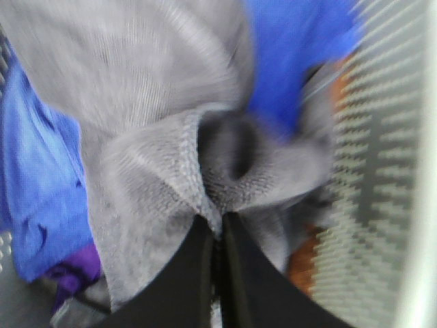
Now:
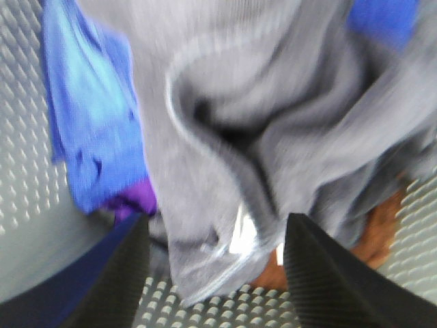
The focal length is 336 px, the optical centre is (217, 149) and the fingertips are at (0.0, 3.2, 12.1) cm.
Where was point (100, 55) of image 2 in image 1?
[52, 132]
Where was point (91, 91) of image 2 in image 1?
[42, 162]
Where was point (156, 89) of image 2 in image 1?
[100, 159]
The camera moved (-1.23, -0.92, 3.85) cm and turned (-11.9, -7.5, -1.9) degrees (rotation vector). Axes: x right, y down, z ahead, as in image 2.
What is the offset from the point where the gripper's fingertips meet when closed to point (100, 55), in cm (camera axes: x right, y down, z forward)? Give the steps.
In image 1: (52, 132)
Lens distortion: small
With the camera's turn undone = (52, 132) rotated by (11.9, 7.5, 1.9) degrees = (101, 58)
Disparity in y = 58 − 55 = 3 px, too small to triangulate
Depth by eye ≈ 19.8 cm
Right of the camera = (x − centre x) × depth ÷ focal length = (100 − 217) × 19.8 ÷ 336 = -6.9 cm
Down from the camera = (y − centre y) × depth ÷ focal length = (55 − 149) × 19.8 ÷ 336 = -5.5 cm
Offset = (right, down, depth) − fingertips = (-6.9, -5.5, 19.8) − (0.0, 3.2, 12.1) = (-6.9, -8.7, 7.7) cm
Between the fingers? no
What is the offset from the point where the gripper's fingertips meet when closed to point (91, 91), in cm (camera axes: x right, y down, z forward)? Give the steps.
In image 1: (42, 162)
Lens distortion: small
With the camera's turn undone = (42, 162) rotated by (11.9, 7.5, 1.9) degrees = (93, 88)
Disparity in y = 88 − 91 = -3 px, too small to triangulate
Depth by eye ≈ 21.9 cm
Right of the camera = (x − centre x) × depth ÷ focal length = (91 − 217) × 21.9 ÷ 336 = -8.2 cm
Down from the camera = (y − centre y) × depth ÷ focal length = (91 − 149) × 21.9 ÷ 336 = -3.8 cm
Offset = (right, down, depth) − fingertips = (-8.2, -3.8, 21.9) − (0.0, 3.2, 12.1) = (-8.2, -7.0, 9.8) cm
Between the fingers? no
